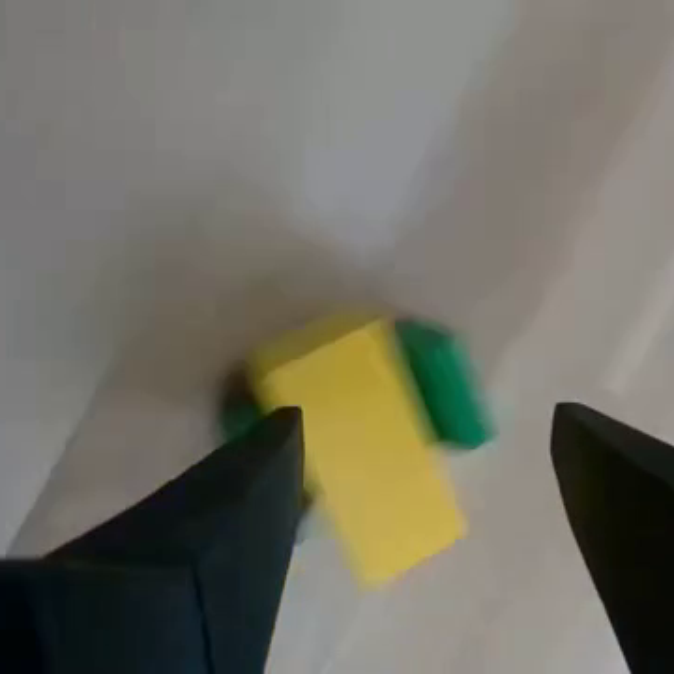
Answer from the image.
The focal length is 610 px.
How far must the arm move sideways so the gripper is aligned with the blocks at (364, 440)? Round it.
Left by 0.01 m.
what depth is the blocks at (364, 440) at
(A) 0.09 m
(B) 0.22 m
(C) 0.14 m
C
